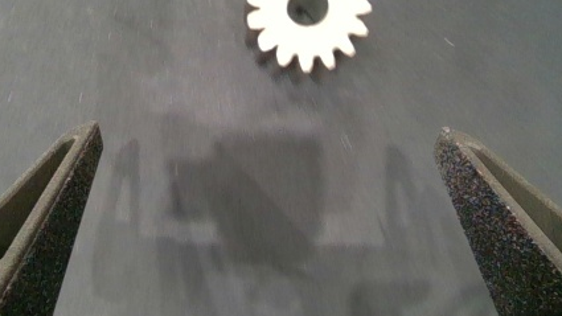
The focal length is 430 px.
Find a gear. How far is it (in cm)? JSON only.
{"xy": [310, 4], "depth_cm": 15.5}
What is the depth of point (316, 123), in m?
0.171
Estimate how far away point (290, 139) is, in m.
0.170
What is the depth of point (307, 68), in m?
0.148
